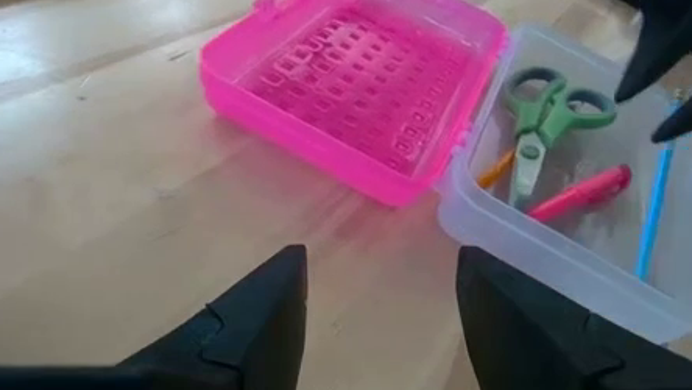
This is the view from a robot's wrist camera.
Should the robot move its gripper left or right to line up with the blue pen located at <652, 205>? Right.
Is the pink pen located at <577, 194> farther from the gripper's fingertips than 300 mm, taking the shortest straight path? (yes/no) No.
